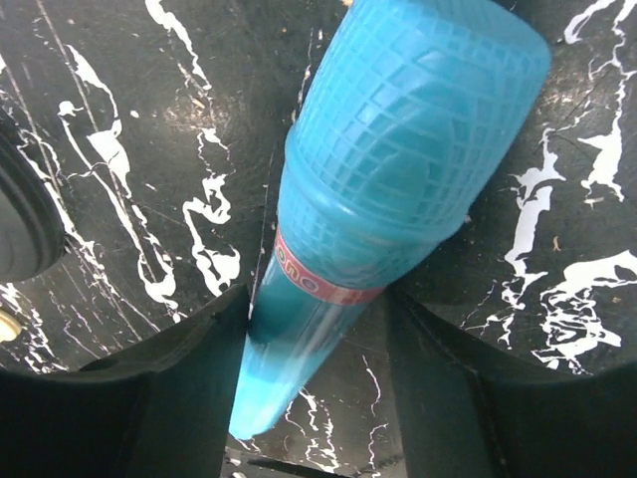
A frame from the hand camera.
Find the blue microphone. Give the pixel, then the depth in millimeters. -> [399, 149], 68 millimetres
